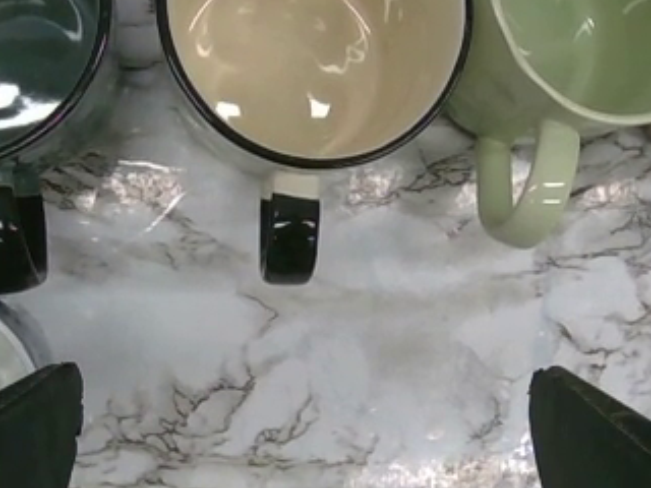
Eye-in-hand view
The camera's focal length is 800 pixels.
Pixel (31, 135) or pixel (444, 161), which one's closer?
Pixel (31, 135)
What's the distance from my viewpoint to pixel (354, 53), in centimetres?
About 30.6 centimetres
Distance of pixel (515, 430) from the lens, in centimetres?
About 32.5 centimetres
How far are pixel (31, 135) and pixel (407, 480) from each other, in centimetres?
About 19.8 centimetres
